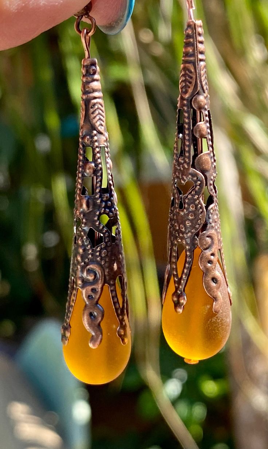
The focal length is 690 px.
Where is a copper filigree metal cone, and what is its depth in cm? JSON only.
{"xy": [194, 183], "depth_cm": 9.8}
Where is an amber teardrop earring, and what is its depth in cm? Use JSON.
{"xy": [94, 246], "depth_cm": 10.0}
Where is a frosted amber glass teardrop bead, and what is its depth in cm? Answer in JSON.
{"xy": [196, 317], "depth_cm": 9.8}
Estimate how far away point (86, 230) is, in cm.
9.9
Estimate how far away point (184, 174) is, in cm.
9.8
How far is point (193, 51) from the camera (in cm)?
9.5
